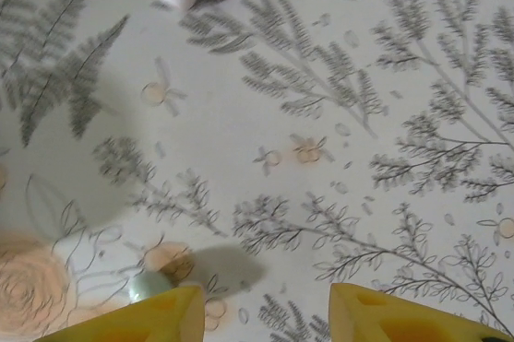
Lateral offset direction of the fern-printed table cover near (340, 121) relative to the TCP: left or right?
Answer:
right
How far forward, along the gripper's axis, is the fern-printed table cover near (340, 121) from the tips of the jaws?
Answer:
7.1cm
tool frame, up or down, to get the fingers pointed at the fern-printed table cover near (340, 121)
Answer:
up
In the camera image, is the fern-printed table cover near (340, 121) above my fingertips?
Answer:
yes
